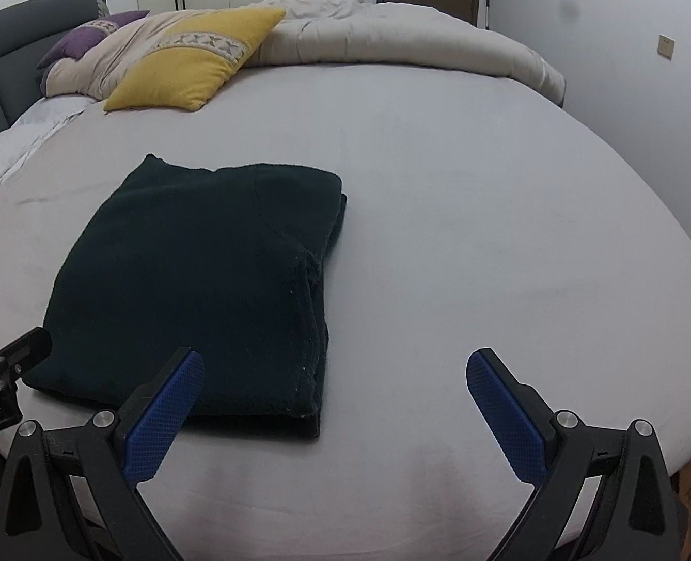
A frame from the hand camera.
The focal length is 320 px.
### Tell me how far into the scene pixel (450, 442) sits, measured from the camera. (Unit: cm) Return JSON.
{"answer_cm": 14.1}

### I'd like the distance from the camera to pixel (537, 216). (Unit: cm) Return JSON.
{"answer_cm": 26.2}

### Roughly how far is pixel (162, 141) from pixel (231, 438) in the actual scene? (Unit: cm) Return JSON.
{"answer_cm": 43.2}

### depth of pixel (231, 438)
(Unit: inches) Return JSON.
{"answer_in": 5.6}

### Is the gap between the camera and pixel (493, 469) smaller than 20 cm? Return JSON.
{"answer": true}

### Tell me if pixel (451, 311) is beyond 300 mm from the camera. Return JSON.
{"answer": false}

